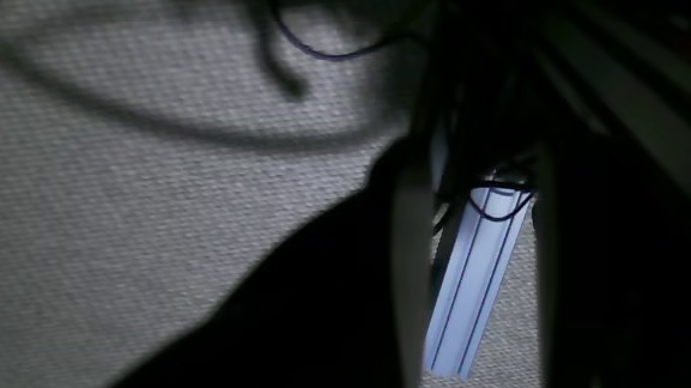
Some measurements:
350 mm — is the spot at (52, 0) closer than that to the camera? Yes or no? No
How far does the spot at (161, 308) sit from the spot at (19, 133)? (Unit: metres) 0.228 m
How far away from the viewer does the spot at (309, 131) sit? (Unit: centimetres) 68.4 cm
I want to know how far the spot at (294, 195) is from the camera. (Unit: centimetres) 71.7 cm
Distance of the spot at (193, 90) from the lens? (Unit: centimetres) 68.4 cm
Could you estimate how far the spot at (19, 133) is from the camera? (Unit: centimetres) 73.2 cm
